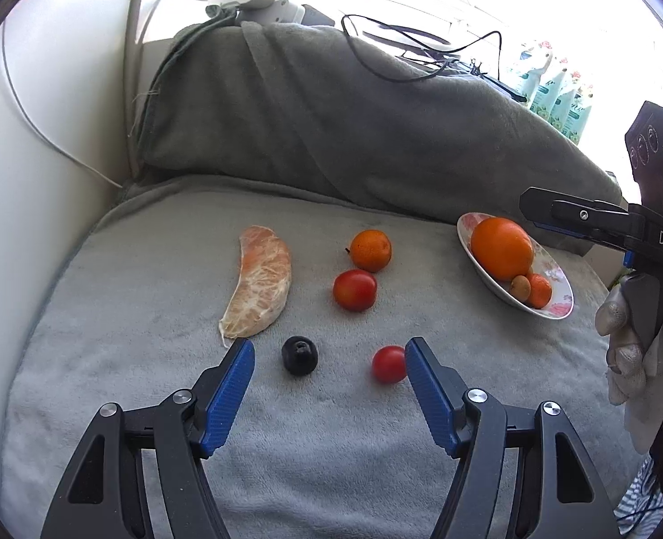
distant one of pixel (276,433), pixel (223,484) - pixel (276,433)
direct distance pixel (434,143)–pixel (135,343) - 32.5cm
est. distance pixel (394,394) to pixel (348,72) - 26.6cm
distance from camera to pixel (135,343) - 14.3cm
pixel (348,72) camera distance - 20.4cm
camera-to-pixel (394,394) distance - 15.9cm
